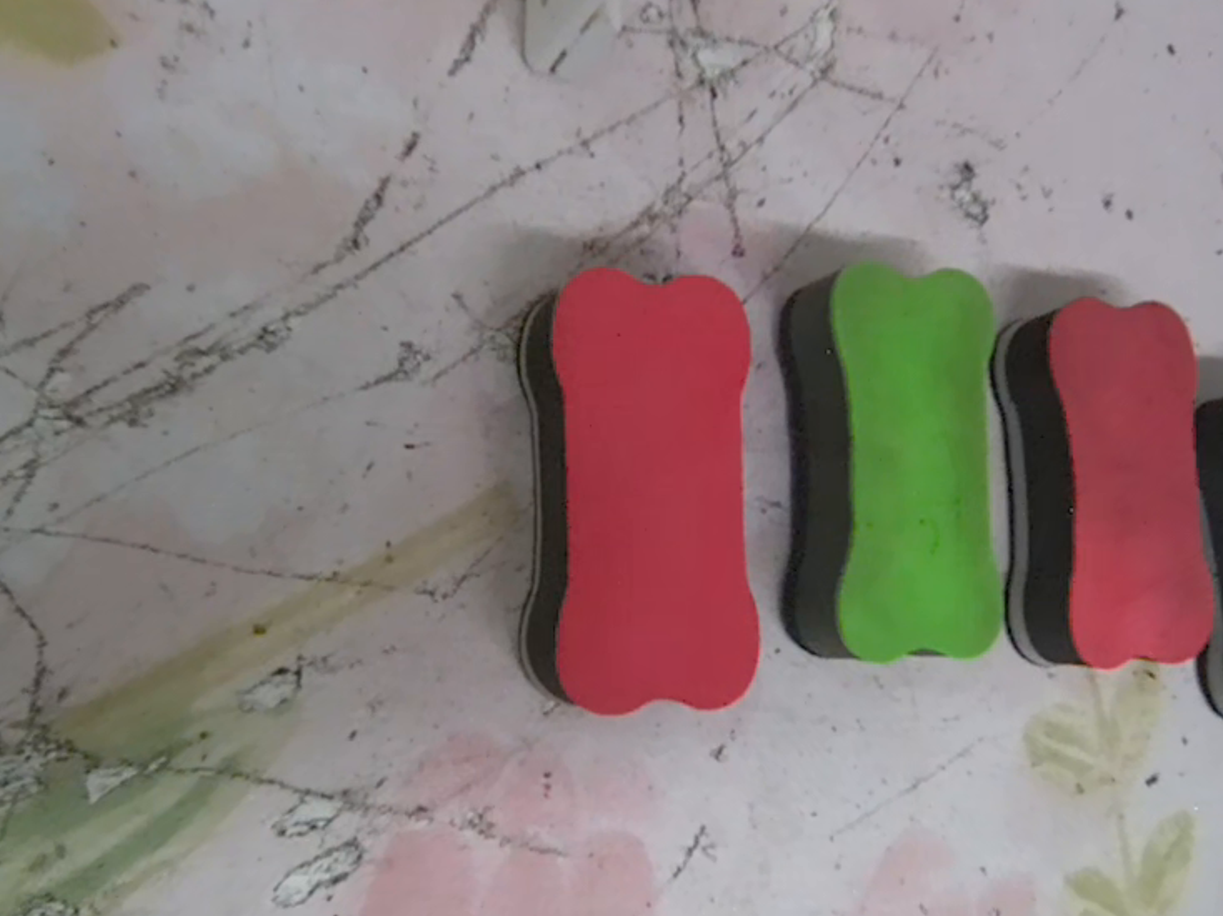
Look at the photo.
Determine whether the red eraser at pixel 638,357 is wider than 90 mm. (Y/N)
N

How far back from the lens is the red eraser at pixel 638,357 in millimetres? No need to be exact.
193 mm

